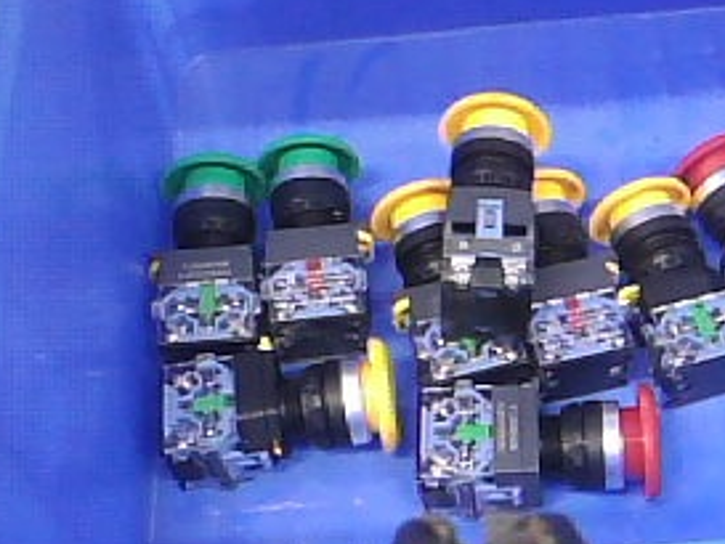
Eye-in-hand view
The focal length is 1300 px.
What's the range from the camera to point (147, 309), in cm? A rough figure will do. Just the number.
46
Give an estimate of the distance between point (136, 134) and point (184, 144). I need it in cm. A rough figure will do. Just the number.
5
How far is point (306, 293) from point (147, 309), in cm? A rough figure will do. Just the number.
6
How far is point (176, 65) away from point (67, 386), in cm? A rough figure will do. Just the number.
20
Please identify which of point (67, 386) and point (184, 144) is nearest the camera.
point (67, 386)
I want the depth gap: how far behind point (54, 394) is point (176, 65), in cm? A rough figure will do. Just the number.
18
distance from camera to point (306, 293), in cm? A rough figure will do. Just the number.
44
